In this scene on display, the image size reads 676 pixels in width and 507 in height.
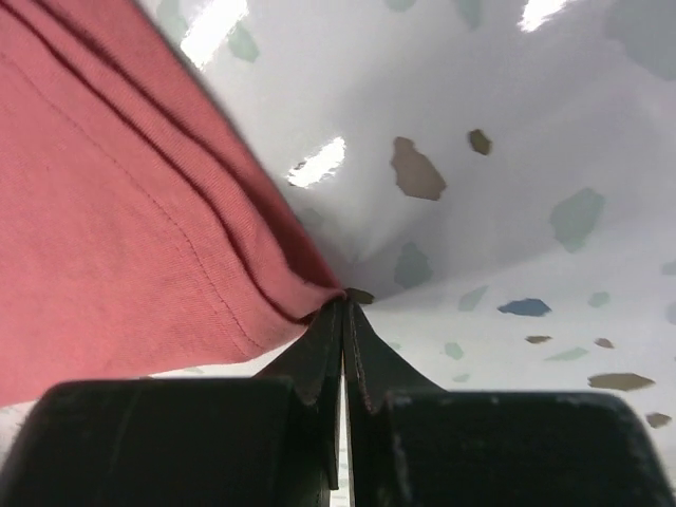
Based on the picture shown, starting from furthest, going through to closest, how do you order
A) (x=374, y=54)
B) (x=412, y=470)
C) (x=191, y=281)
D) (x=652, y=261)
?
(x=191, y=281) > (x=652, y=261) > (x=374, y=54) > (x=412, y=470)

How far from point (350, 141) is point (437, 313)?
0.07 metres

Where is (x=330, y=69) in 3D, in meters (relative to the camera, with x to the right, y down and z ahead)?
(-0.004, -0.044, 0.096)

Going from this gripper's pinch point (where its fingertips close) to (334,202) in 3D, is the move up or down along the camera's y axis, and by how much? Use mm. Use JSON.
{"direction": "up", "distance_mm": 35}

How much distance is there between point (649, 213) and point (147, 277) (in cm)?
15.3

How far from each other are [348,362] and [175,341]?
9.7 centimetres

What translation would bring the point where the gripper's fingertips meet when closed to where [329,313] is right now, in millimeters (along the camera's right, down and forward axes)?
(-4, -2, -22)

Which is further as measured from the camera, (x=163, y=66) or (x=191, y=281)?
(x=191, y=281)

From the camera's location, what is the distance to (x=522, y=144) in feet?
0.33

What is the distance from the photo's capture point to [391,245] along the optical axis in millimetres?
130

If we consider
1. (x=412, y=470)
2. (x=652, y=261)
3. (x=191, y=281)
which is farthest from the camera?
(x=191, y=281)

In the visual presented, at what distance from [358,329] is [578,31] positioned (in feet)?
0.27

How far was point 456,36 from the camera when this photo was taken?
0.284ft

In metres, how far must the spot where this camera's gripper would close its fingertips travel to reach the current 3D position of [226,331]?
0.04

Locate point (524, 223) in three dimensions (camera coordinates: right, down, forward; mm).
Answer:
(50, -10, 115)

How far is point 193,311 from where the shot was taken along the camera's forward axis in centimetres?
14.8

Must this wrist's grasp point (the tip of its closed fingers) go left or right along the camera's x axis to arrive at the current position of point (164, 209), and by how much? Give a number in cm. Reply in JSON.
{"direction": "left", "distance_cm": 5.4}

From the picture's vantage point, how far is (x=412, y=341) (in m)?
0.16

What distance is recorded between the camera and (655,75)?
0.278 feet

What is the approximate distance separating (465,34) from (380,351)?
0.07 m

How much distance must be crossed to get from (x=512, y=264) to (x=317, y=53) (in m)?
0.08

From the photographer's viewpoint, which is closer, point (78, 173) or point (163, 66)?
point (163, 66)

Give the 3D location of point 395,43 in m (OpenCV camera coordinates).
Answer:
(0.011, -0.047, 0.090)

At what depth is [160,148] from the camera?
0.12 metres

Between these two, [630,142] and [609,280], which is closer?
[630,142]

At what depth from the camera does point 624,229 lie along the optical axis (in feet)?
0.36

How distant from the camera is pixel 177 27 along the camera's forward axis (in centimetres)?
9.6
